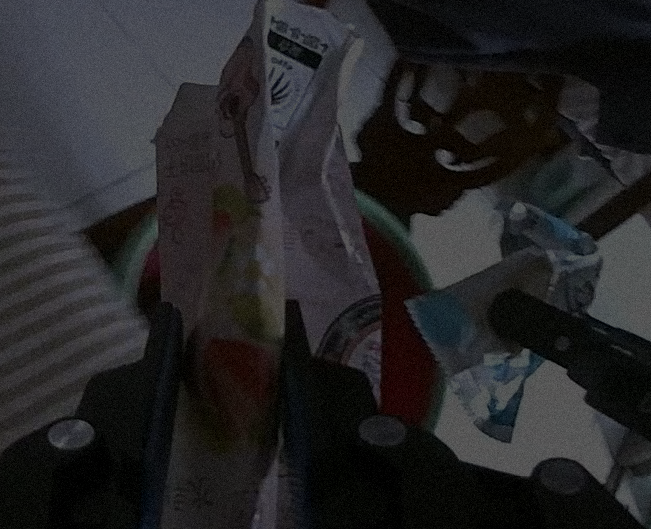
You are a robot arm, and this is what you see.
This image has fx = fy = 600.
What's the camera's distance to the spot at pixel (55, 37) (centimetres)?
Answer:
117.2 centimetres
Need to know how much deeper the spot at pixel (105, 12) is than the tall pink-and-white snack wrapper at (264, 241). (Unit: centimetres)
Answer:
115.5 centimetres
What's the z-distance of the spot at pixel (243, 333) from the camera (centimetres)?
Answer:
10.9 centimetres
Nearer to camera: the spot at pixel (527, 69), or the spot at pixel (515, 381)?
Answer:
the spot at pixel (515, 381)
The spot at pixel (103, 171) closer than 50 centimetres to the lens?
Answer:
no
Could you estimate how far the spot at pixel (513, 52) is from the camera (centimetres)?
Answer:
46.9 centimetres
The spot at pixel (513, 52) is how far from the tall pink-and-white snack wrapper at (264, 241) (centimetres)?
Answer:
42.9 centimetres
